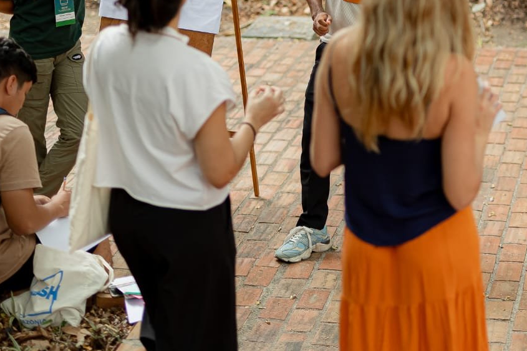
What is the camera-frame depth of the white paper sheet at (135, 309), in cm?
426.2
